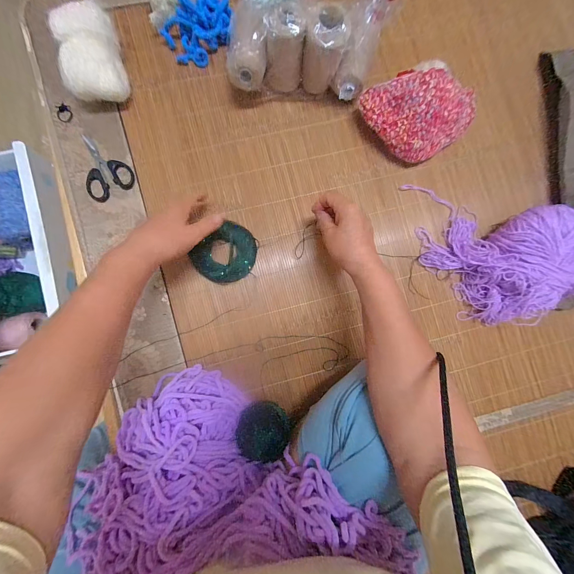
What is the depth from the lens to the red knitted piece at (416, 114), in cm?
42.8
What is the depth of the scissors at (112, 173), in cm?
43.2
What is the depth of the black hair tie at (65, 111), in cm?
43.0
